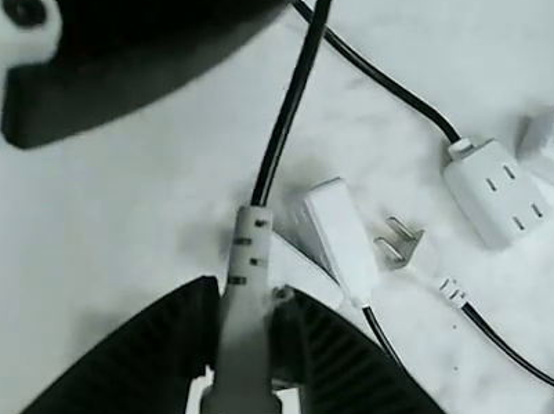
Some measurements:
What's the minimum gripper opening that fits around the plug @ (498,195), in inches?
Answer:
1.3
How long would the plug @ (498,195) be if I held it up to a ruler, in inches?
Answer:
2.1
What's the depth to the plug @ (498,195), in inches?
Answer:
11.4
